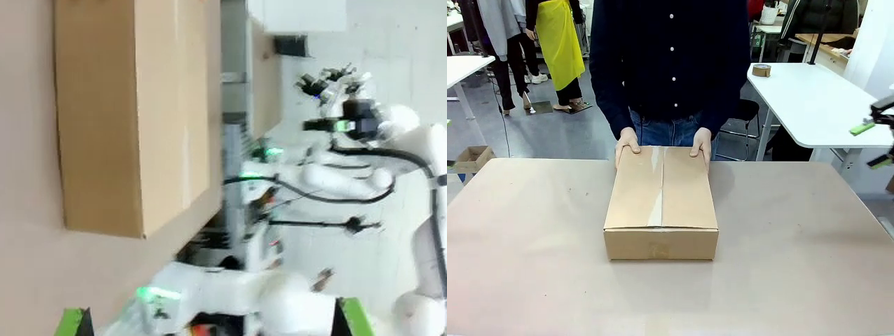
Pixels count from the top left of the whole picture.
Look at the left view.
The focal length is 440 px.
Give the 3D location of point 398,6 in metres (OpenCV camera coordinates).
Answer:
(1.344, -1.210, 3.036)

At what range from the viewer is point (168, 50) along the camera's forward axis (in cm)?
50.3

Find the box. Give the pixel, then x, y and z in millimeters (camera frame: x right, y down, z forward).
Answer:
(139,84), at (-84, -85, 439)

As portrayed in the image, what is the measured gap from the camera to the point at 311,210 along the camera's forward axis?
3399mm

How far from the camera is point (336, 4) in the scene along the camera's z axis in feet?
7.10

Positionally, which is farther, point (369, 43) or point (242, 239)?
point (369, 43)

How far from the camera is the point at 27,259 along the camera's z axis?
420 millimetres

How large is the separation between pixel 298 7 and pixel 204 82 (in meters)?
1.78

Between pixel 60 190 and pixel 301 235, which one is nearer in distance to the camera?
pixel 60 190

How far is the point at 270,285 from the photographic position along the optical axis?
1007 millimetres

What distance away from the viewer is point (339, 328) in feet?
0.42

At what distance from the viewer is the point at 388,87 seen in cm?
318.3

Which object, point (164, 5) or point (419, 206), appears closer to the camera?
point (164, 5)

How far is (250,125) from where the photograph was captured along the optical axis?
6.622ft

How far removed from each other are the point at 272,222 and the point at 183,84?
6.767 feet

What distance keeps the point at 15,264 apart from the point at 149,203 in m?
0.16

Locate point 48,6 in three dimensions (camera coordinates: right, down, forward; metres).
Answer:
(-0.184, -0.174, 0.427)

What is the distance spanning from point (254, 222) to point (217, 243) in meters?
0.37
